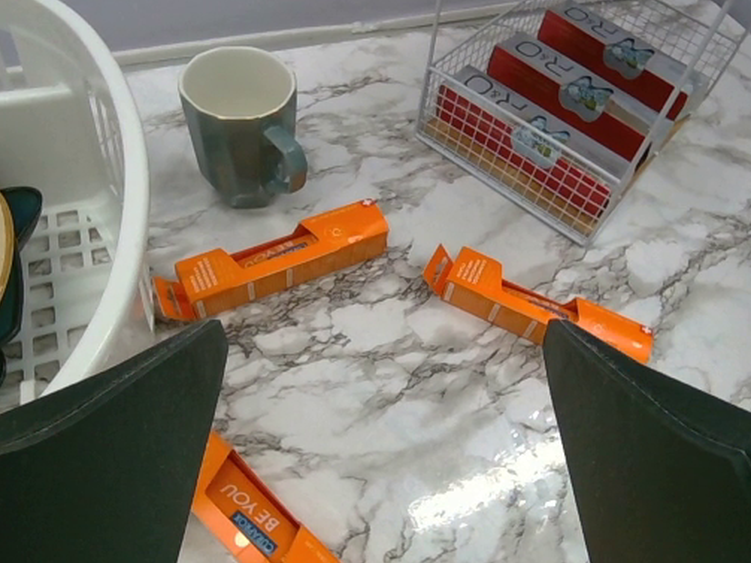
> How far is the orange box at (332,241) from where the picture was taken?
About 44.7 centimeters
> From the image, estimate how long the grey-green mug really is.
About 12.6 centimeters
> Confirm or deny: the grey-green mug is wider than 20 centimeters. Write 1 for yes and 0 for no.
0
